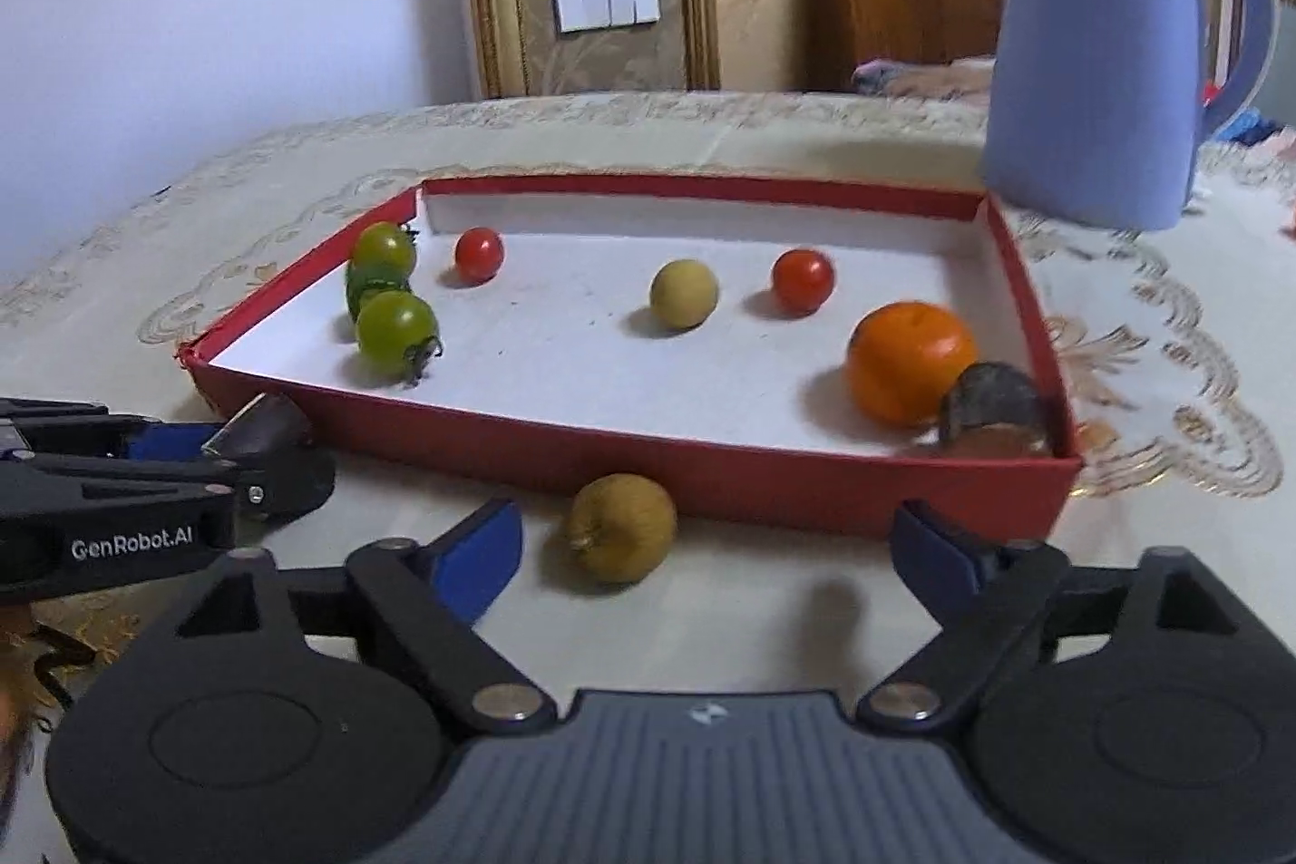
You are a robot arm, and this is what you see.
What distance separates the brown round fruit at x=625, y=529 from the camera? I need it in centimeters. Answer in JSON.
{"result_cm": 16.2}

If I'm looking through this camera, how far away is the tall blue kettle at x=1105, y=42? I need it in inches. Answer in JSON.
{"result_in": 12.4}

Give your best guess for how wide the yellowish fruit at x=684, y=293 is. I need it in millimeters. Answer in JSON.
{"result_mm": 28}

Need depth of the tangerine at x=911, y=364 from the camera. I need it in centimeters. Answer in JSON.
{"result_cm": 20.4}

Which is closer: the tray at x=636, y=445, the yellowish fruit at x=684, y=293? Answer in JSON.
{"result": "tray"}

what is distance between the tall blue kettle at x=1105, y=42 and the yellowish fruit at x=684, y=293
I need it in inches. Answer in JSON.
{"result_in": 11.5}

